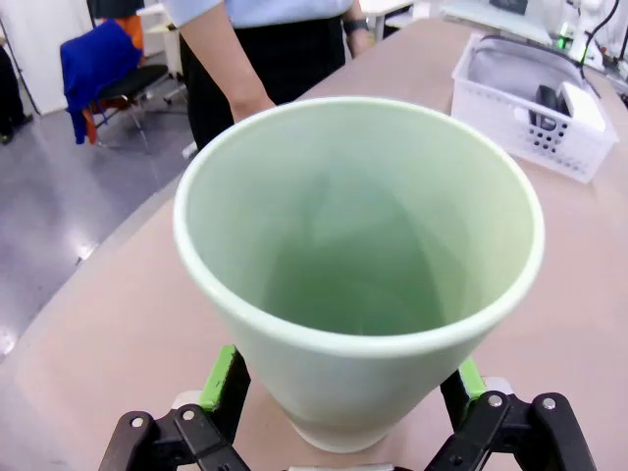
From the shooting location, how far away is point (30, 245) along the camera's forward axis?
1420 mm

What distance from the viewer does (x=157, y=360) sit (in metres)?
0.211

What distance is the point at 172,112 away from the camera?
2.231m

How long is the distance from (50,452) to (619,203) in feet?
1.999

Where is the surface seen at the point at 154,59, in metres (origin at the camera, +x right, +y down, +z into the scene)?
(-1.582, -1.787, 2.933)

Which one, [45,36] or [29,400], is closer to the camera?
[29,400]

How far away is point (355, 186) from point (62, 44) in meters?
2.320

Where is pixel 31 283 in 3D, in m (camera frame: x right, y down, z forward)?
(-1.314, 0.195, 1.268)

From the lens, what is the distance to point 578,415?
0.174 m

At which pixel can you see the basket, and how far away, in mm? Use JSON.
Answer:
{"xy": [530, 127], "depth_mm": 338}

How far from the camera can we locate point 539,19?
1.739 meters

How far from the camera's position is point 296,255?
0.138 metres

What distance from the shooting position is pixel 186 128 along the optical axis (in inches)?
81.26

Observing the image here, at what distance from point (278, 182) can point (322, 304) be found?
0.213 ft

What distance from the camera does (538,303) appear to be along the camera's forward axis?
0.238 metres

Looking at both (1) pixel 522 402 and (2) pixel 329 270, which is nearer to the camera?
(1) pixel 522 402

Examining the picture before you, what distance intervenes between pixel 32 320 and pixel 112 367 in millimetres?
1440

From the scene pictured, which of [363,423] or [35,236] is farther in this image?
[35,236]
